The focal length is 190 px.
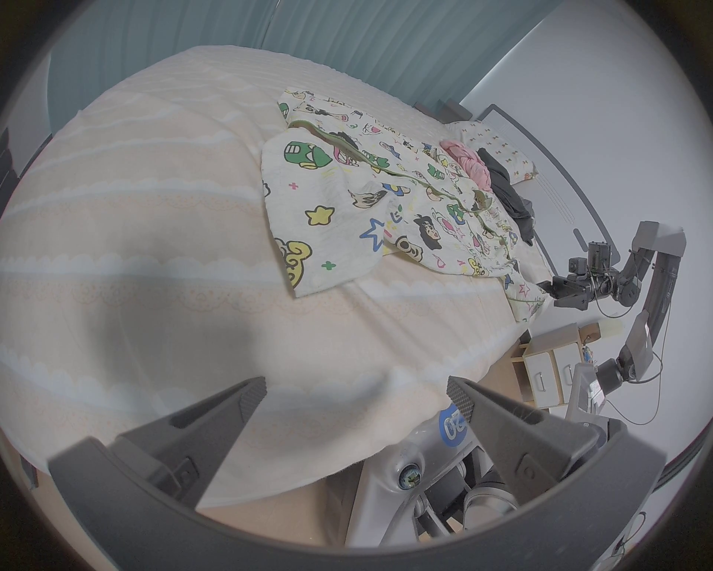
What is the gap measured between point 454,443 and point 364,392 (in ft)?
1.329

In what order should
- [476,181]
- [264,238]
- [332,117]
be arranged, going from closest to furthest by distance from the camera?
[264,238] → [332,117] → [476,181]

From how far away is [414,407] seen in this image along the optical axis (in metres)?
0.133

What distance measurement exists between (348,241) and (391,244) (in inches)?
2.54

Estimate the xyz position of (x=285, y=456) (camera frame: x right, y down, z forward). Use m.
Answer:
(-0.040, 0.096, 0.082)

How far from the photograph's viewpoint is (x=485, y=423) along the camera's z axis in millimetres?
55

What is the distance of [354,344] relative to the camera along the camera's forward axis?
0.128 m

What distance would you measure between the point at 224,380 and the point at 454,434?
469 mm

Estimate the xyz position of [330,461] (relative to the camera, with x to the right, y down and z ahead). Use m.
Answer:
(-0.016, 0.111, 0.094)

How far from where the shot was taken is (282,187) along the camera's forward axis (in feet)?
0.467

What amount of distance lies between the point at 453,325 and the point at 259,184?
0.230 m

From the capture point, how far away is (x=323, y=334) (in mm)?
121

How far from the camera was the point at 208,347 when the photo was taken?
8.6cm

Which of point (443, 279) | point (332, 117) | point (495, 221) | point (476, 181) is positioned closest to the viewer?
point (443, 279)

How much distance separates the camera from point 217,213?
0.119 metres

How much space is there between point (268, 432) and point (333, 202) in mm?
165

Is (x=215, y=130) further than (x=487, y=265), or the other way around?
(x=487, y=265)

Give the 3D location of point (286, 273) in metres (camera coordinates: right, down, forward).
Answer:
(-0.047, -0.008, 0.126)

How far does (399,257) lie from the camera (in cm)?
18.6

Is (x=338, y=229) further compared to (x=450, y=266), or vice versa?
(x=450, y=266)

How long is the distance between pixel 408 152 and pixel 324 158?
0.902 feet

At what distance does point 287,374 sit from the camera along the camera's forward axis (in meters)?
0.101

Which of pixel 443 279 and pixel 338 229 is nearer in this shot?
pixel 338 229
